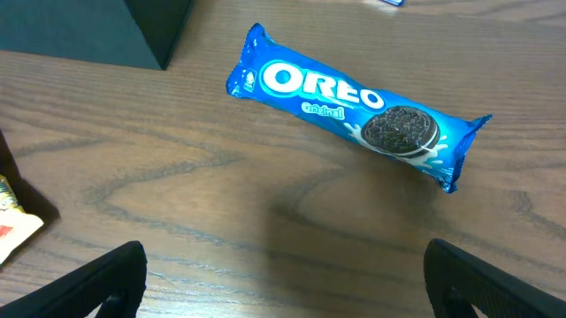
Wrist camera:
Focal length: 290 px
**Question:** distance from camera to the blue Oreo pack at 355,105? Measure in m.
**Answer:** about 0.192 m

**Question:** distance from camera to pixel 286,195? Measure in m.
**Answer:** about 0.210 m

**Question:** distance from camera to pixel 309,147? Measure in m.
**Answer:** about 0.225 m

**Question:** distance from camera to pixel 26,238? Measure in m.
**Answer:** about 0.188 m

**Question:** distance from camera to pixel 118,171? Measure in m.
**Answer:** about 0.217 m

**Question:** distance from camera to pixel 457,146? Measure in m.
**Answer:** about 0.182 m

